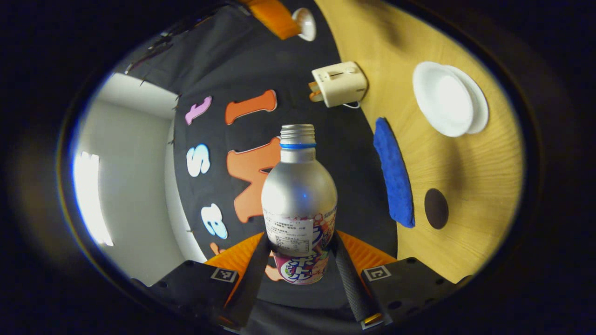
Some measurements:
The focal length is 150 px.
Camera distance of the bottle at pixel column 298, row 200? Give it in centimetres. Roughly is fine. 10 cm.
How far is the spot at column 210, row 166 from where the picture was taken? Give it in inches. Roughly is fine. 29 in.
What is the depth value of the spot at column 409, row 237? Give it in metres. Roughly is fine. 0.33 m.
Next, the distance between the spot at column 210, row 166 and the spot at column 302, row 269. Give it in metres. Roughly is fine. 0.80 m.
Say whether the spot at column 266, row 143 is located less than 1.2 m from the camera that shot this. Yes.
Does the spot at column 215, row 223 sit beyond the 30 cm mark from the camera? Yes.
